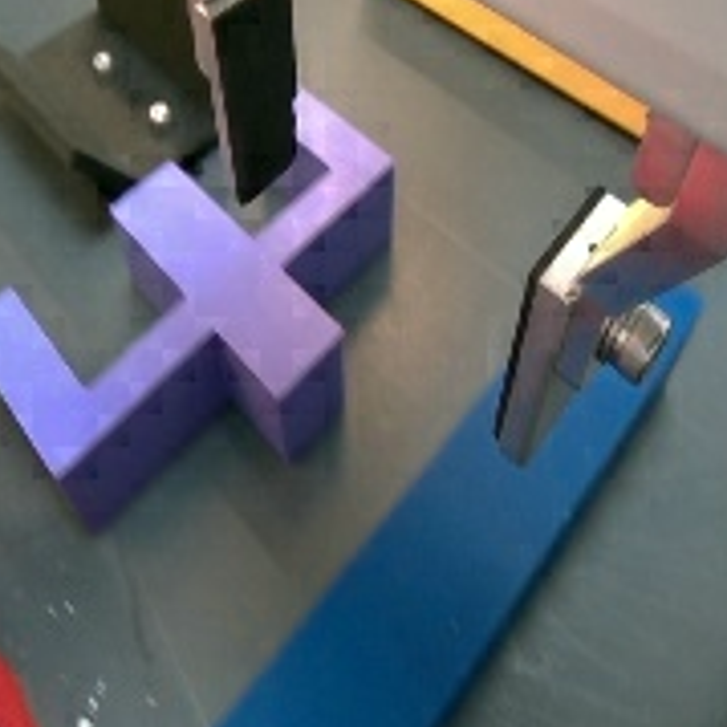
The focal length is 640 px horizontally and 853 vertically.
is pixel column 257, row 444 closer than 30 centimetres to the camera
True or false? true
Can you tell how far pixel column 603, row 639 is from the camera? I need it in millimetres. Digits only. 196
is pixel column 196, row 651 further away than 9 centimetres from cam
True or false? true
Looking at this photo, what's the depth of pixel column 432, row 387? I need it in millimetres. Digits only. 243
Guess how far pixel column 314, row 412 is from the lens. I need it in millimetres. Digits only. 225
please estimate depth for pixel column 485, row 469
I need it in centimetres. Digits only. 18.3
